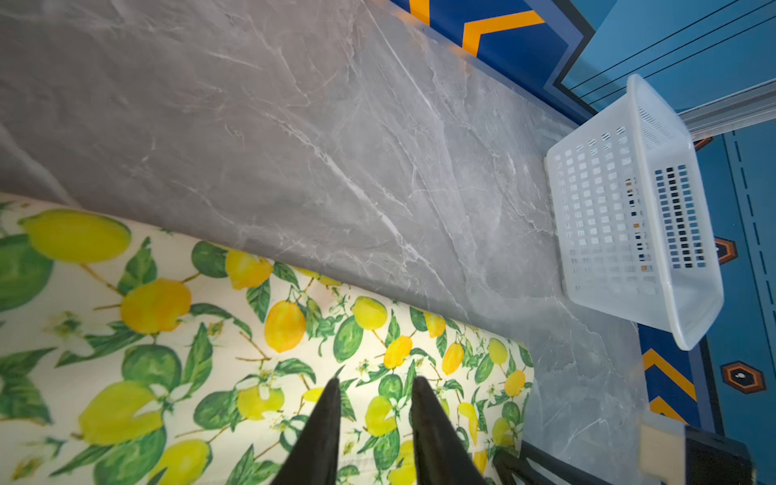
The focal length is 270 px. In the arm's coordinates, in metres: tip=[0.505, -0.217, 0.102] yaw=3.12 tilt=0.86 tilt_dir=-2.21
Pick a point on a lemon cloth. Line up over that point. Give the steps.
Lemon cloth: at (176, 346)
Going straight down, the gripper lands at: (309, 361)
Offset right in the picture ~ -0.058 m
Offset up in the picture ~ 0.013 m
Picture right, in the arm's axes = (cos(yaw), sin(yaw)) = (cos(3.12), sin(3.12)) = (-1.000, 0.022)
Picture up, in the arm's axes = (-sin(yaw), cos(yaw)) = (-0.022, -1.000)
Move = offset right * picture right + offset up * picture up = -0.058 * (-1.000, 0.022) + 0.013 * (-0.022, -1.000) = (0.058, -0.014) m
Goal = tip + move = (0.505, -0.217) + (0.058, -0.014) = (0.563, -0.231) m
Distance to move = sqrt(0.058**2 + (-0.014)**2) = 0.060 m
Lined up before moving (within 0.02 m)? 0.060 >= 0.02, so no
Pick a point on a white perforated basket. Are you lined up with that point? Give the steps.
White perforated basket: at (629, 199)
Going straight down, the gripper lands at: (309, 361)
Offset right in the picture ~ 0.304 m
Offset up in the picture ~ 0.123 m
Picture right, in the arm's axes = (cos(yaw), sin(yaw)) = (cos(3.12), sin(3.12)) = (-1.000, 0.022)
Picture up, in the arm's axes = (-sin(yaw), cos(yaw)) = (-0.022, -1.000)
Move = offset right * picture right + offset up * picture up = 0.304 * (-1.000, 0.022) + 0.123 * (-0.022, -1.000) = (-0.307, -0.116) m
Goal = tip + move = (0.505, -0.217) + (-0.307, -0.116) = (0.198, -0.333) m
Distance to move = sqrt((-0.307)**2 + (-0.116)**2) = 0.328 m
Lined up (within 0.02 m)? 0.328 >= 0.02, so no
